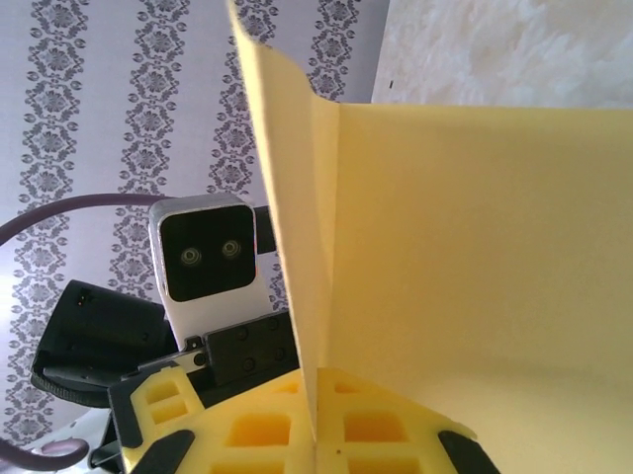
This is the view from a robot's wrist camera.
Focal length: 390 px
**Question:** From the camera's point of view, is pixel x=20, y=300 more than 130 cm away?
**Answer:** no

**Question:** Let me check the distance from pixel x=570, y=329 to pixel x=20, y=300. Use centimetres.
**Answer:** 70.2 cm

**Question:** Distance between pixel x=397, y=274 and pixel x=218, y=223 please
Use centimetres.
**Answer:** 7.3 cm

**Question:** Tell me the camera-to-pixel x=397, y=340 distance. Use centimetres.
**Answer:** 14.8 cm

